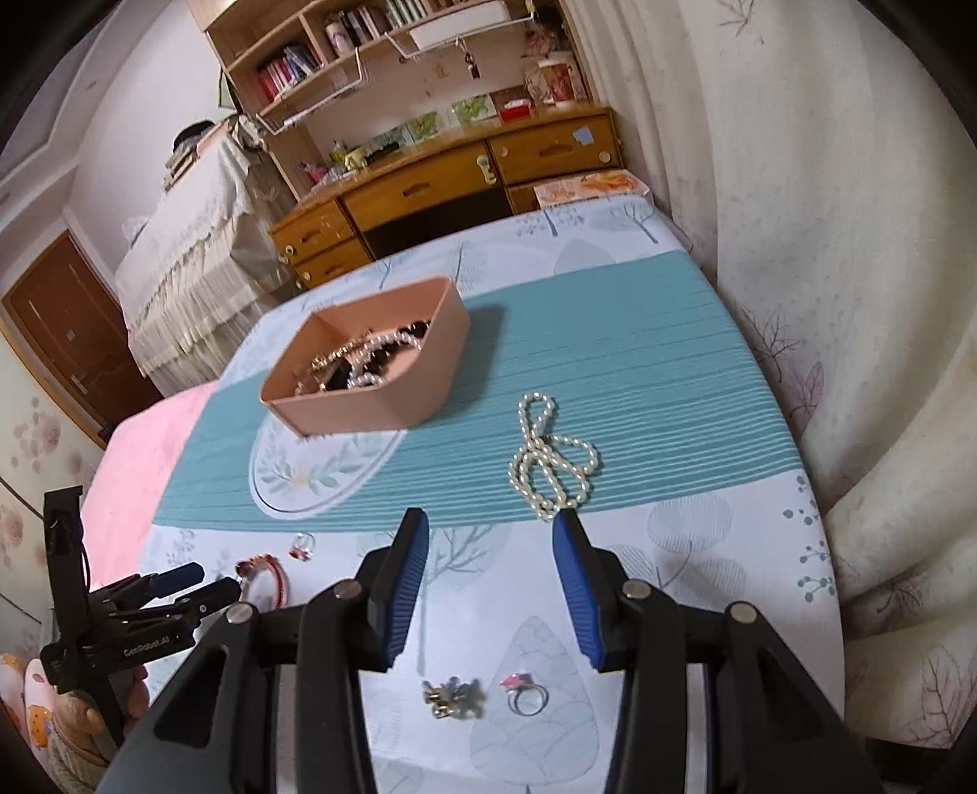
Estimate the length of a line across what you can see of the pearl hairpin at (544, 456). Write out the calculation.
Actual size ≈ 4.4 cm
Endpoints: (512, 486), (568, 436)
Size in the image = √((568 - 512)² + (486 - 436)²) = 75 px
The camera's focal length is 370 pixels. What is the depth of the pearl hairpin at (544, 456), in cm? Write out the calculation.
Depth = focal length · actual size / size in the image = 370 · 4.4 / 75 = 21.7 cm
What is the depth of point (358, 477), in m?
0.256
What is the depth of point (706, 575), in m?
0.143
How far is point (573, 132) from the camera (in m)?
0.752
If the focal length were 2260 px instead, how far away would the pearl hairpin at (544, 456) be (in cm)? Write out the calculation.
Depth = focal length · actual size / size in the image = 2260 · 4.4 / 75 = 132.6 cm
